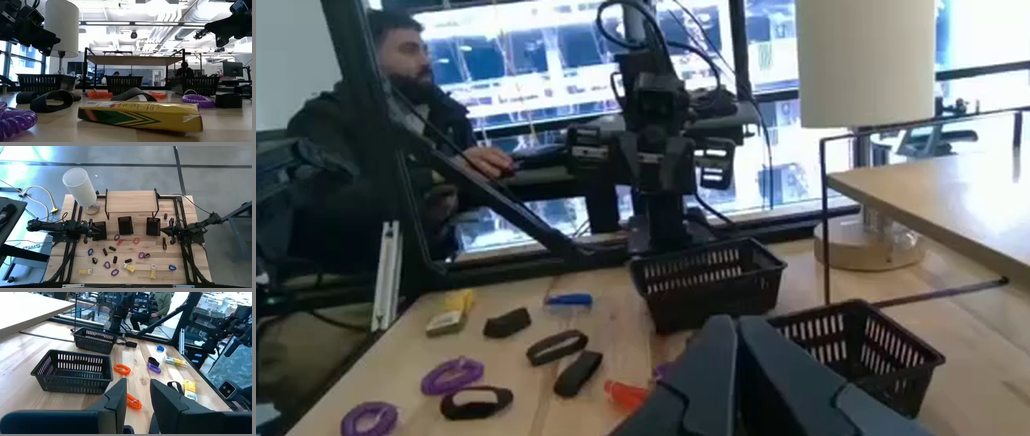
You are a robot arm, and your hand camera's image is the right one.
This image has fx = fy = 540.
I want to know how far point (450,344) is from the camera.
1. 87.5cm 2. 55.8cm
2. 55.8cm

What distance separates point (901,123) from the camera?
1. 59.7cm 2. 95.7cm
1. 59.7cm

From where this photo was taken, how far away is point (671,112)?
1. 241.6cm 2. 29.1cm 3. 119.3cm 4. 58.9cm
4. 58.9cm

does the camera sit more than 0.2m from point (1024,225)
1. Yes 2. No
1. Yes

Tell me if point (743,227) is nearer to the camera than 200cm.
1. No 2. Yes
2. Yes

